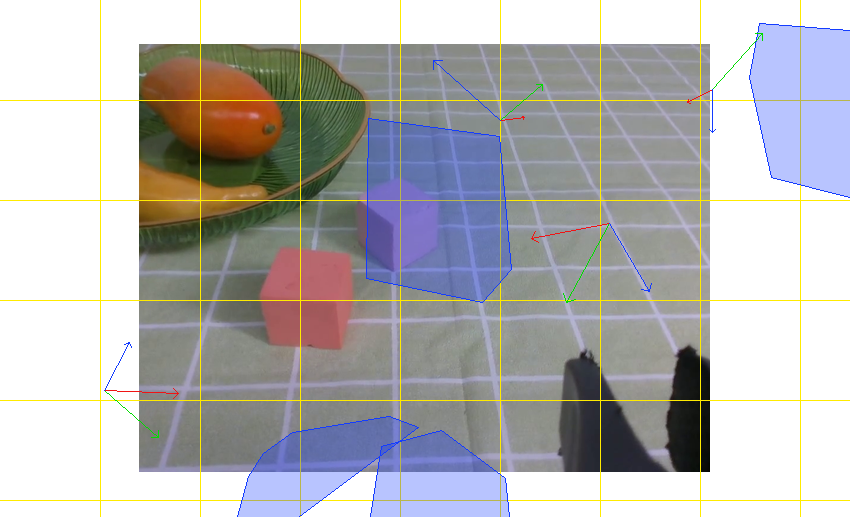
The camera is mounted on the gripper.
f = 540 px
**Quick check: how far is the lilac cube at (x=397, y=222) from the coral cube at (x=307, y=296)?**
7.3 cm.

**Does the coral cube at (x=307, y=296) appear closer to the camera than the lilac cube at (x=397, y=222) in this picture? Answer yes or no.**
Yes.

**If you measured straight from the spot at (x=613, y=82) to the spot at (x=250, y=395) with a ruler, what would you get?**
46.7 cm.

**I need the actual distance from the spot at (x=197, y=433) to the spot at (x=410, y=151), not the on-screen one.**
26.9 cm.

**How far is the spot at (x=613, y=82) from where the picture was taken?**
54.8 cm.

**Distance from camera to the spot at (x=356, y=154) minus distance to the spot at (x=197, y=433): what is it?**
18.8 cm.

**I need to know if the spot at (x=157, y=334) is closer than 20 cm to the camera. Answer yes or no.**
No.

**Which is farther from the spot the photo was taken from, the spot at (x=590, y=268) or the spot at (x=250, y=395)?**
The spot at (x=590, y=268).

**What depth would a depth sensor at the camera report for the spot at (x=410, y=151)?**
43.3 cm.

